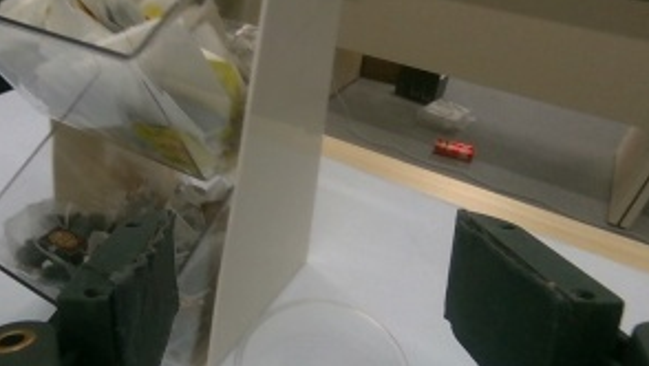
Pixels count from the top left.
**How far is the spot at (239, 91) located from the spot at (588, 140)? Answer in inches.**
About 84.7 inches

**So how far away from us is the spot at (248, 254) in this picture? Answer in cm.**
About 26.5 centimetres

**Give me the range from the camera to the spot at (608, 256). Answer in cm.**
About 43.4 centimetres

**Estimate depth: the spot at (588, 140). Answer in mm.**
About 2065 millimetres

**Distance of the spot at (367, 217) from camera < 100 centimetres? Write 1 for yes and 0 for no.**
1

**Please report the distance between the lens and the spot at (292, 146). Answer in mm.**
About 268 millimetres

